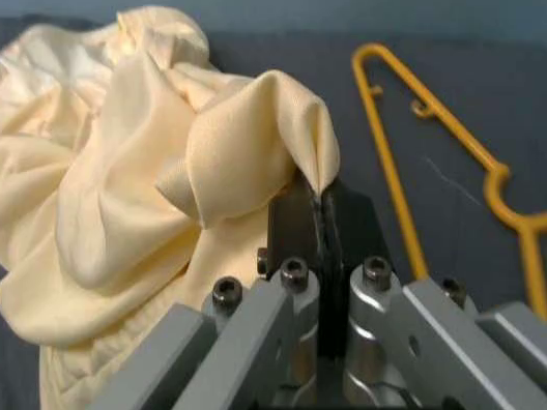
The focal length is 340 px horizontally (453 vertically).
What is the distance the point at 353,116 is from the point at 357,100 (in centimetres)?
2.6

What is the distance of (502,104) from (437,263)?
19.6 centimetres

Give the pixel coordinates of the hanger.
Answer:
[459,130]

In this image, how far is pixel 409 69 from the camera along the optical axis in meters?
0.448

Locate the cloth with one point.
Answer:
(262, 133)

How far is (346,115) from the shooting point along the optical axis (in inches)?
16.63

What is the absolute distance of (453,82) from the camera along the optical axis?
1.375 ft

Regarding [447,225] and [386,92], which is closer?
[447,225]

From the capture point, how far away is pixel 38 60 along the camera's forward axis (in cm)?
50.4

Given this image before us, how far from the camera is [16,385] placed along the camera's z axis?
14.51 inches

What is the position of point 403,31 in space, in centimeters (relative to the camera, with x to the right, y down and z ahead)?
(20.4, -20.4, 51.6)

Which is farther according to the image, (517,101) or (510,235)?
(517,101)

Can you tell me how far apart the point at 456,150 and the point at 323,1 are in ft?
0.983

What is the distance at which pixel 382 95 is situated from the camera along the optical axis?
42.8 centimetres

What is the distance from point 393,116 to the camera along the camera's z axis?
403 mm

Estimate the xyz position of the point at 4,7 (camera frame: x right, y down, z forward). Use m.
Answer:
(-0.730, -0.402, 0.909)

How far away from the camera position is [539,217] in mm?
295

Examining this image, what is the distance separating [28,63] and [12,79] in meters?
0.027

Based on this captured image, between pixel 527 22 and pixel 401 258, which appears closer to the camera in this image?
pixel 401 258
